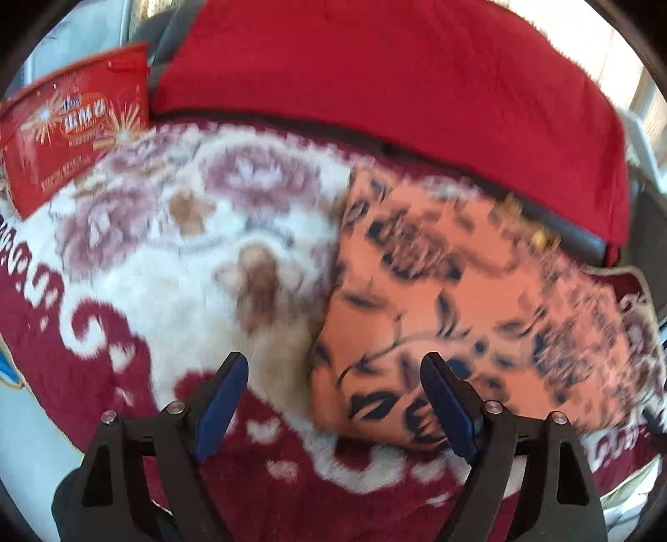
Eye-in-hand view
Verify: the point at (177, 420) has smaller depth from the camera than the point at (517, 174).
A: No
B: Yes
B: Yes
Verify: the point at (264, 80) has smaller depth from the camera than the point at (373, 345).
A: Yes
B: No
B: No
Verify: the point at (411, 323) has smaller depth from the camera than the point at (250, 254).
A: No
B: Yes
B: Yes
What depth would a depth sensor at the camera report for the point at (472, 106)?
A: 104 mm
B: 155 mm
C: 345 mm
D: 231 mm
C: 345 mm
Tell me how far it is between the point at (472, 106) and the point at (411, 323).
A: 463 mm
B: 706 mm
A: 463 mm
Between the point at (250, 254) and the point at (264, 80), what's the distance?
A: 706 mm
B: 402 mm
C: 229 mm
B: 402 mm
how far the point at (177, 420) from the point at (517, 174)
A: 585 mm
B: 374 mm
A: 585 mm
